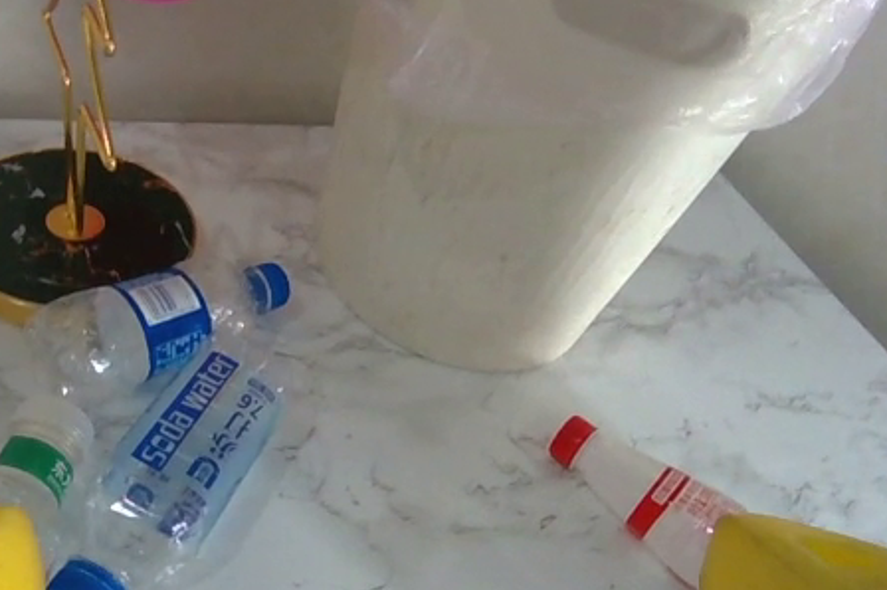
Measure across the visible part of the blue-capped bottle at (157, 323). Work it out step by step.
Actual size ≈ 15.7 cm
Endpoints: (37, 364), (288, 280)
Apparent size = sqrt((288 - 37)^2 + (364 - 280)^2) = 265 px
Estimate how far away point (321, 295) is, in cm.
53.5
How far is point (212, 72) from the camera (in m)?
0.630
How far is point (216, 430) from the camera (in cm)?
37.3
